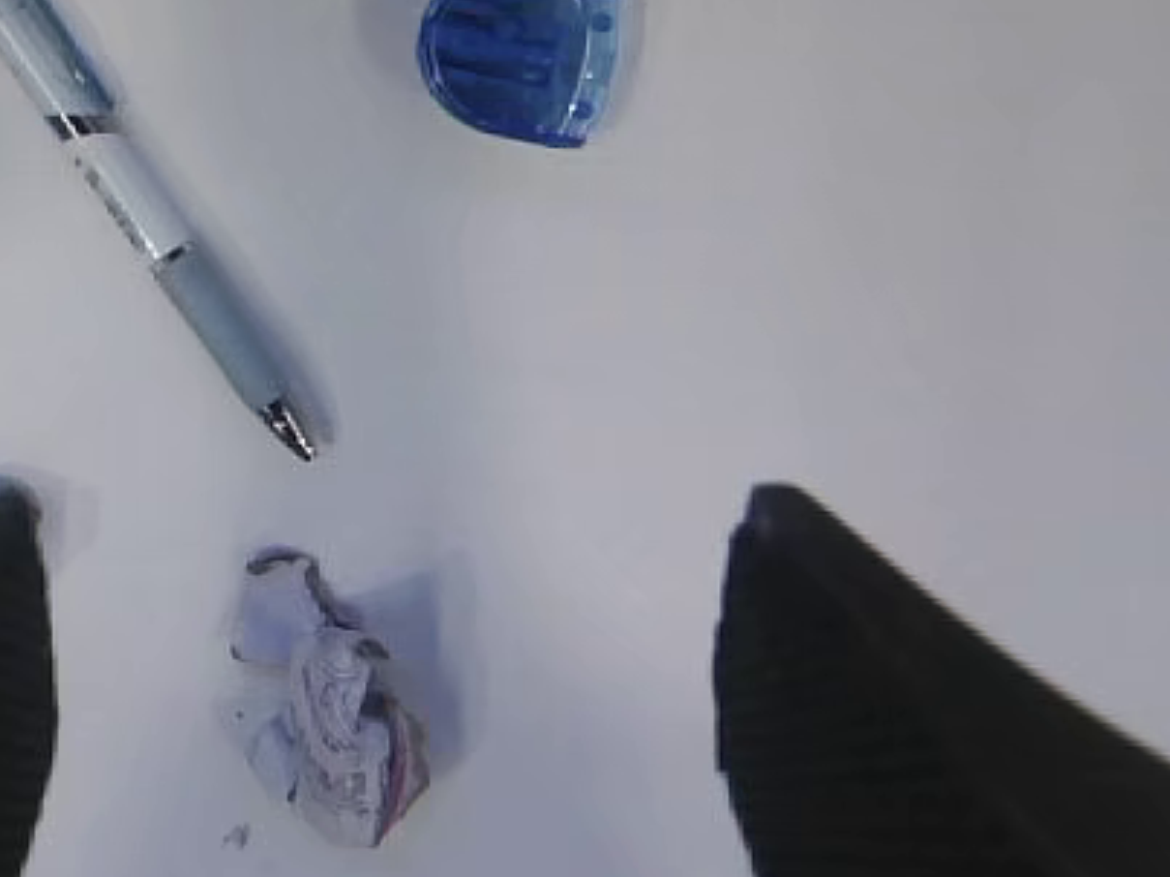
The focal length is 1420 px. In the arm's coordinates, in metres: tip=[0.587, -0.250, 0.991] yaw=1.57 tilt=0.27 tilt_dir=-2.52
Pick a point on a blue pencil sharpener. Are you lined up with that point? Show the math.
Blue pencil sharpener: at (521, 39)
Going straight down, the gripper lands at: (499, 166)
Gap right in the picture ≈ 0.005 m
Gap up in the picture ≈ 0.028 m
Picture right, in the arm's axes = (cos(yaw), sin(yaw)) = (cos(1.57), sin(1.57)) = (0.001, 1.000)
Picture up, in the arm's axes = (-sin(yaw), cos(yaw)) = (-1.000, 0.001)
Move = gap right × picture right + gap up × picture up = 0.005 × (0.001, 1.000) + 0.028 × (-1.000, 0.001) = (-0.028, 0.005) m
Goal = tip + move = (0.587, -0.250) + (-0.028, 0.005) = (0.559, -0.245) m
Length of the move = √((-0.028)² + 0.005²) = 0.028 m
Lined up (within 0.02 m)? 0.028 ≥ 0.02, so no
